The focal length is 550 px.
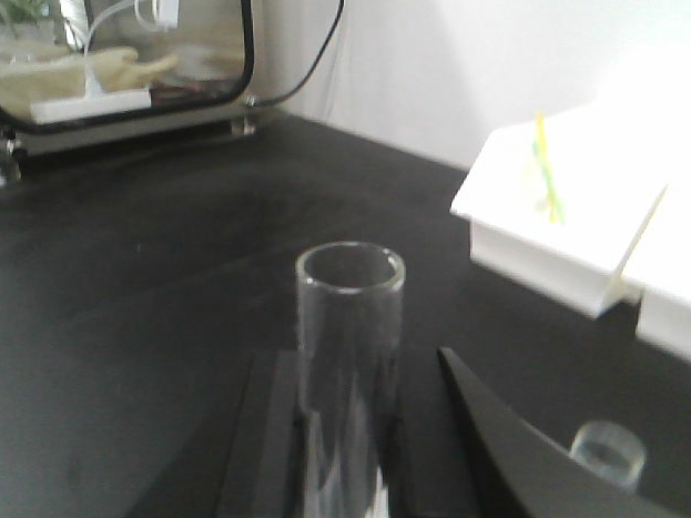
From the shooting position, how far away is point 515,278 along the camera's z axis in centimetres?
54.9

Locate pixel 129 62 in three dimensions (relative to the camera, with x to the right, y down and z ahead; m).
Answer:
(-0.330, -0.300, 0.834)

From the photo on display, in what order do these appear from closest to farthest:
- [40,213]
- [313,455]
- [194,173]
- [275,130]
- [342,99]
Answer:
[313,455]
[40,213]
[194,173]
[342,99]
[275,130]

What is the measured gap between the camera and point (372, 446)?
9.8 centimetres

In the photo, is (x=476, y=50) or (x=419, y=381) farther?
(x=476, y=50)

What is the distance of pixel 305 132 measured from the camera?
1034mm

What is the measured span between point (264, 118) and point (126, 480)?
2.618 feet

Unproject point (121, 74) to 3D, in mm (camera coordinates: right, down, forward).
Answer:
(-341, -281, 833)

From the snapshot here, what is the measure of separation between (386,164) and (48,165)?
512mm

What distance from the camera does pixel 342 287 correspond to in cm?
9.9

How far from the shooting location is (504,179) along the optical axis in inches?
20.35

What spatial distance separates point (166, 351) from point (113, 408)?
69 millimetres

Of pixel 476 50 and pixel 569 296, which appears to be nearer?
pixel 569 296

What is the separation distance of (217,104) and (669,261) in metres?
0.72

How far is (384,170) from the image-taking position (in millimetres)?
881

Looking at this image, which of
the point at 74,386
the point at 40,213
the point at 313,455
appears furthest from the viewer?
the point at 40,213

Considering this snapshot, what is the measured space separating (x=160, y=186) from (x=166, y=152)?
0.17m

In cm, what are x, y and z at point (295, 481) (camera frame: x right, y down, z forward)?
(-0.7, 3.2, 8.0)

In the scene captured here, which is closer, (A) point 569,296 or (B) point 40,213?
(A) point 569,296

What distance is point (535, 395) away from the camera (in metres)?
0.41

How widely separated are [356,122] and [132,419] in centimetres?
69.5

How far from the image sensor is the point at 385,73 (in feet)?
2.85

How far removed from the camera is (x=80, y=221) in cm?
66.9
